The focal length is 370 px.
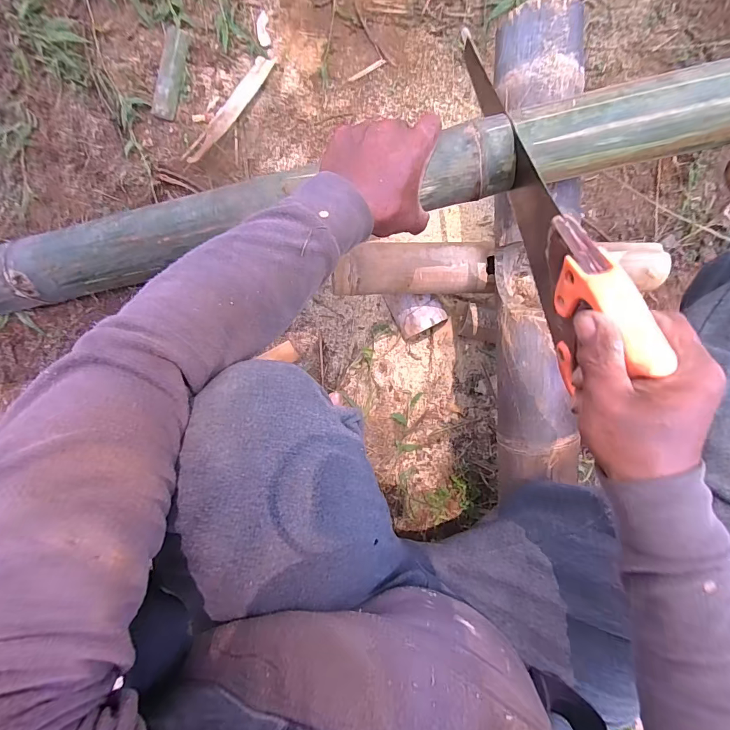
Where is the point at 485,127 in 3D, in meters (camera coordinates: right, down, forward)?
(0.112, -0.223, 0.350)

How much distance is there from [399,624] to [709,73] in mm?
540

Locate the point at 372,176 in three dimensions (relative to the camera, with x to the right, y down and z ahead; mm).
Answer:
(6, -161, 318)

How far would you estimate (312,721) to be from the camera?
0.170 meters

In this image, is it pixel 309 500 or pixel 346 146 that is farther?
pixel 346 146

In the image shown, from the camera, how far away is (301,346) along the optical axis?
0.607 meters

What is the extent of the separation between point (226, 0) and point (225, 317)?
0.678m

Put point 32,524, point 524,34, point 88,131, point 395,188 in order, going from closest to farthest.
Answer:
point 32,524
point 395,188
point 524,34
point 88,131

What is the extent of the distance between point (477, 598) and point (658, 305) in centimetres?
53.8

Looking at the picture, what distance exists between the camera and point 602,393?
0.236m

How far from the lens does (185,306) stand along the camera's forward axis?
23.8 centimetres

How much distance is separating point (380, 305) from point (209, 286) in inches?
14.95

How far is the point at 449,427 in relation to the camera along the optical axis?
604 millimetres

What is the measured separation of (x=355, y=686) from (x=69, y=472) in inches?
6.92

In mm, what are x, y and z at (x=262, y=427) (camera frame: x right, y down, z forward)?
(-56, 34, 205)

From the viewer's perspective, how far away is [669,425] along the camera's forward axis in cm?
22.0

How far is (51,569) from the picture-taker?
5.46 inches

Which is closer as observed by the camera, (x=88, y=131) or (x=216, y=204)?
(x=216, y=204)

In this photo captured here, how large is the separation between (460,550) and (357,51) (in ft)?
2.483

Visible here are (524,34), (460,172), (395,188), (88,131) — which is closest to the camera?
(395,188)

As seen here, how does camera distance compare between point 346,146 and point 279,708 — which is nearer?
point 279,708

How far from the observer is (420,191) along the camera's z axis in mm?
364

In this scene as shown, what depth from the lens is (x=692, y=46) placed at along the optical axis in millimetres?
600
